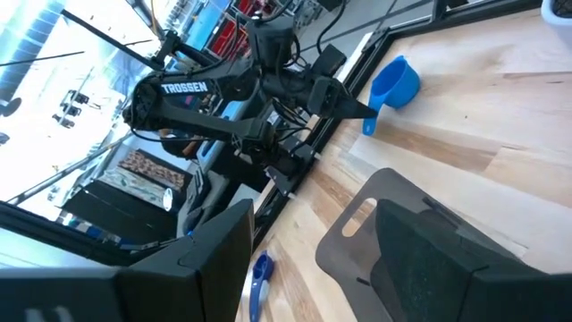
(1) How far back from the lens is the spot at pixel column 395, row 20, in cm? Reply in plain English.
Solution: From the lens, the spot at pixel column 395, row 20 is about 282.7 centimetres away.
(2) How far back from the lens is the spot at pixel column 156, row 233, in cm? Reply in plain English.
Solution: From the lens, the spot at pixel column 156, row 233 is about 323.2 centimetres away.
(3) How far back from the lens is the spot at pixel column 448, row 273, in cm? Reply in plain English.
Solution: From the lens, the spot at pixel column 448, row 273 is about 6.6 centimetres away.
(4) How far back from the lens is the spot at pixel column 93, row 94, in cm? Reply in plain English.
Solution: From the lens, the spot at pixel column 93, row 94 is about 401.9 centimetres away.
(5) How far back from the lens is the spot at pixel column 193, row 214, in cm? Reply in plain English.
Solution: From the lens, the spot at pixel column 193, row 214 is about 104.3 centimetres away.
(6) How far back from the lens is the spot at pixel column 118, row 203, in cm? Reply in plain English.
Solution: From the lens, the spot at pixel column 118, row 203 is about 324.2 centimetres away.
